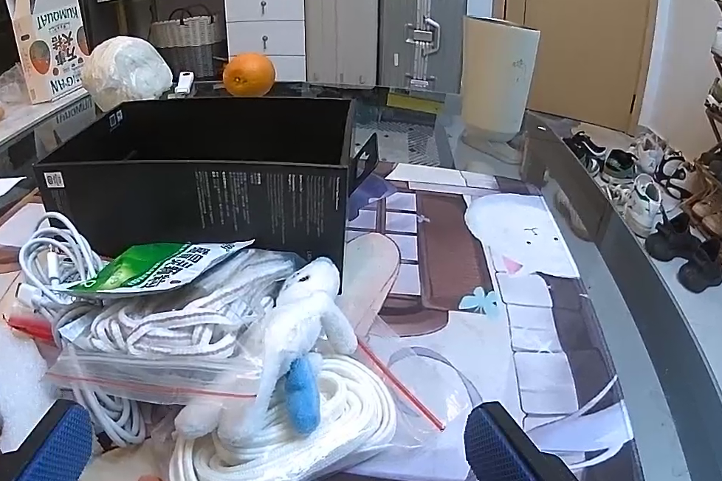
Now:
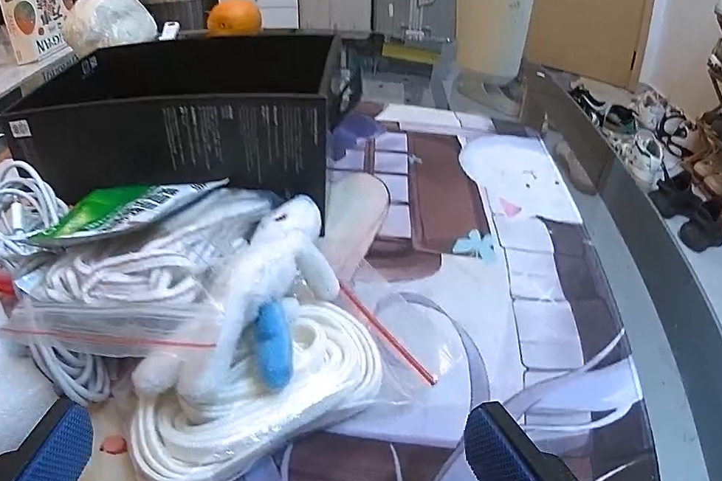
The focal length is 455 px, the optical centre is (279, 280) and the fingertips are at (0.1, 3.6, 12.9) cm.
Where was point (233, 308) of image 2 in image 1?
[270, 363]
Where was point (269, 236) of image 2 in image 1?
[296, 296]
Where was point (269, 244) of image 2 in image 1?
[298, 304]
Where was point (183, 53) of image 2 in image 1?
[208, 114]
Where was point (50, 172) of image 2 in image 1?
[84, 225]
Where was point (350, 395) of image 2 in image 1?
[368, 439]
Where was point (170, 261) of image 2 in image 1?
[211, 319]
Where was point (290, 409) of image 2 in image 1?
[317, 452]
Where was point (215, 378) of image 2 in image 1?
[253, 424]
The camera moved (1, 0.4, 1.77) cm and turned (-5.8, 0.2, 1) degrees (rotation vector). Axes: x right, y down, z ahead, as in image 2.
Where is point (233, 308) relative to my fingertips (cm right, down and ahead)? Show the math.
In image 1: (270, 363)
Lens distortion: small
Corrected for the turn = (270, 363) rotated by (5.8, -0.2, -1) degrees = (270, 316)
Disparity in x = 270 - 233 = 37 px
Pixels from centre = 270 - 279 = -9 px
Depth = (focal length * move right - pixels from centre * move ahead) / disparity = (455 * 1 - (-9) * 1.77) / 37 = (455 - (-15.93)) / 37 = 470.93 / 37 = 12.7 cm
Right of the camera = (x - centre x) * depth / focal length = (233 - 279) * 12.7 / 455 = -1.3 cm
Down from the camera = (y - centre y) * depth / focal length = (308 - 280) * 12.7 / 455 = 0.8 cm
Offset = (right, down, depth) - fingertips = (-1.3, 0.8, 12.7) - (0.1, 3.6, 12.9) = (-1.4, -2.8, -0.2) cm
Between the fingers? no
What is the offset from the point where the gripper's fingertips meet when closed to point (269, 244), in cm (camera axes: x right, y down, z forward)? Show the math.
In image 1: (298, 304)
Lens distortion: small
Corrected for the turn = (298, 304) rotated by (5.8, -0.2, -1) degrees = (296, 258)
Disparity in x = 296 - 269 = 27 px
Pixels from centre = 296 - 279 = 17 px
Depth = (focal length * move right - pixels from centre * move ahead) / disparity = (455 * 1 - 17 * 1.77) / 27 = (455 - 30.09) / 27 = 424.91 / 27 = 15.7 cm
Right of the camera = (x - centre x) * depth / focal length = (269 - 279) * 15.7 / 455 = -0.3 cm
Down from the camera = (y - centre y) * depth / focal length = (244 - 280) * 15.7 / 455 = -1.2 cm
Offset = (right, down, depth) - fingertips = (-0.3, -1.2, 15.7) - (0.1, 3.6, 12.9) = (-0.4, -4.8, 2.8) cm
Between the fingers? no
